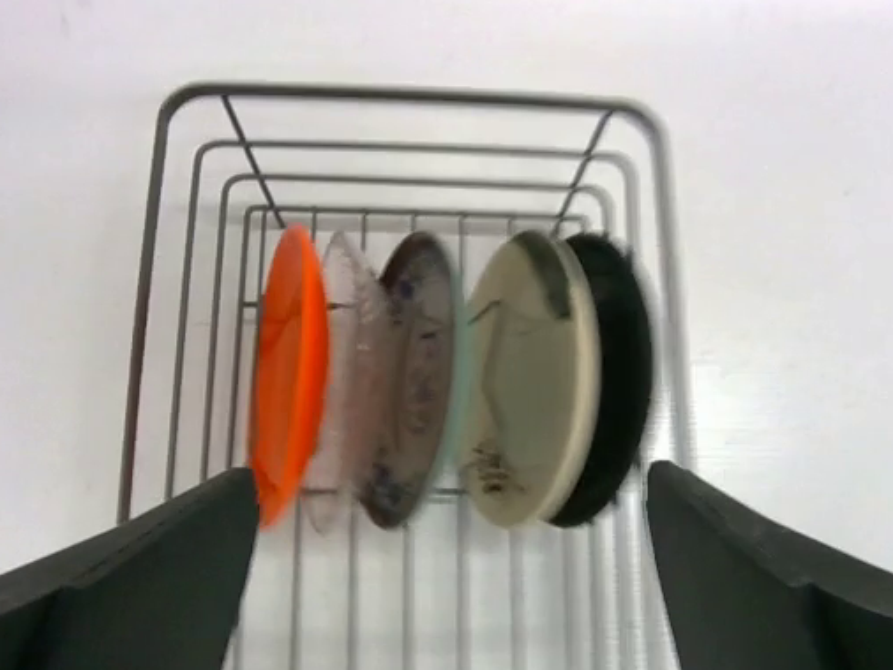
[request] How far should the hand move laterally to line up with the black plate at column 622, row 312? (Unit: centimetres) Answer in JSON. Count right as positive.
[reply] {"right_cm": 7.2}
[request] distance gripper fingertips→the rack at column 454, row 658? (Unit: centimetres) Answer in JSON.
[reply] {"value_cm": 28.6}
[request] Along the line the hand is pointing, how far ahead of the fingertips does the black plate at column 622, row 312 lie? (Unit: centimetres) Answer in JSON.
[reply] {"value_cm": 14.6}
